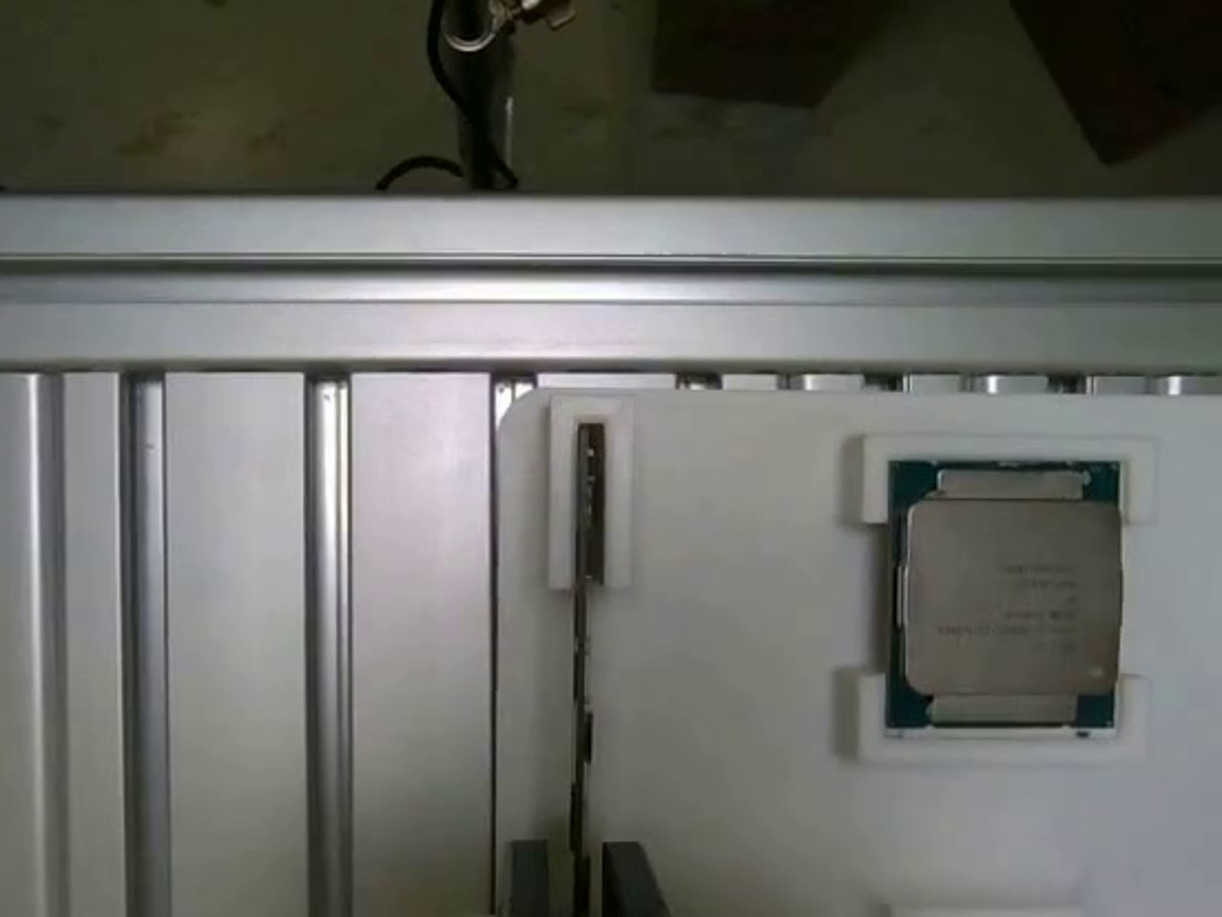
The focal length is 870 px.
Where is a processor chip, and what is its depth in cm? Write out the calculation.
Pixel: (1008, 548)
Edge pixels: (1004, 724), (1006, 463)
Size in pixels = sqrt((1006 - 1004)**2 + (724 - 463)**2) = 261 px
Real size ~ 5.1 cm
Depth = focal length * real size / size in pixels = 870 * 5.1 / 261 = 17.0 cm
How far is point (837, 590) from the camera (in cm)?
18.0
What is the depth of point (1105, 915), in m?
0.181
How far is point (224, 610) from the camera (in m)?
0.185
